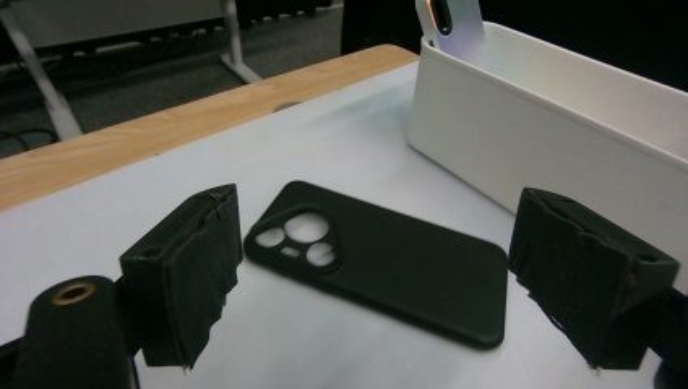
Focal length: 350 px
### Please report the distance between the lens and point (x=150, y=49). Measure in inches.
The camera is 71.0 inches from point (x=150, y=49).

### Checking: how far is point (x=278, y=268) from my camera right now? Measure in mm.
It's 216 millimeters away.

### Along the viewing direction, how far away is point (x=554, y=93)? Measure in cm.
Roughly 29.6 centimeters.

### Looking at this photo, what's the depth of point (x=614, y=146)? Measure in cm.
Depth: 19.8 centimeters.

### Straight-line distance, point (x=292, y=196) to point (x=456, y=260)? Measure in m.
Around 0.120 meters, point to point.

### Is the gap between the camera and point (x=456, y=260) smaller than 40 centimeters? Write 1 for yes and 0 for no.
1

